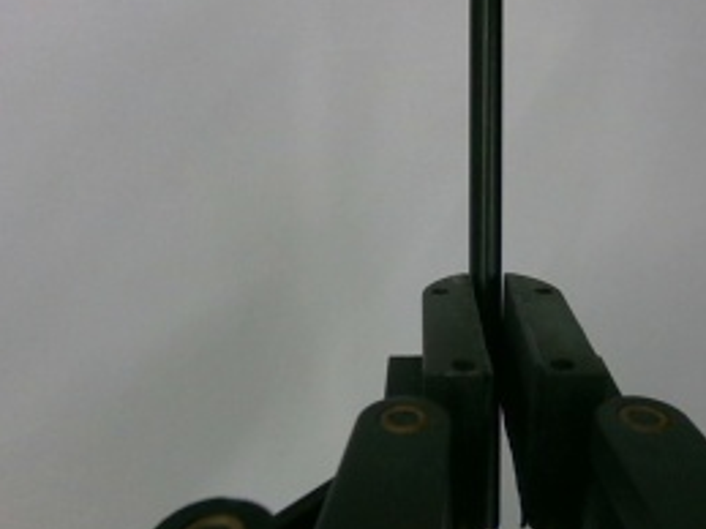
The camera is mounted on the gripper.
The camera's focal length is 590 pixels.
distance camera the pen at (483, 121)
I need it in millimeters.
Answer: I'd estimate 92 millimeters.
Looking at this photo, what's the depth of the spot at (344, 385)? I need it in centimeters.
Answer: 17.4 centimeters.
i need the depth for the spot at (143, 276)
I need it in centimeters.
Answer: 18.2 centimeters or so.
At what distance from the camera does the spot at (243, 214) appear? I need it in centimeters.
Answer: Approximately 18.4 centimeters.
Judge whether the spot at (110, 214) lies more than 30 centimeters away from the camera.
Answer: No.
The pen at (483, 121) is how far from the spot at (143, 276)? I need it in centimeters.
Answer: It comes to 12.4 centimeters.
